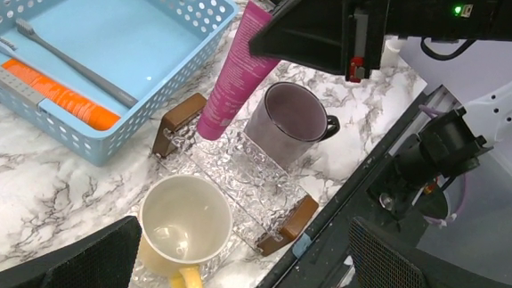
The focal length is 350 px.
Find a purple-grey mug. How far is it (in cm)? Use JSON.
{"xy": [288, 120], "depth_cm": 48.7}
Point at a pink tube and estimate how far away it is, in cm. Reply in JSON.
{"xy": [243, 71], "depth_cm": 29.1}
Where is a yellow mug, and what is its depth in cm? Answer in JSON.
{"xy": [186, 217], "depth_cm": 36.9}
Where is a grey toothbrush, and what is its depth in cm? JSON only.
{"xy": [26, 29], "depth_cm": 41.3}
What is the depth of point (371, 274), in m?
0.123
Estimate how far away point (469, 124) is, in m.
0.468
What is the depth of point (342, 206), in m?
0.520
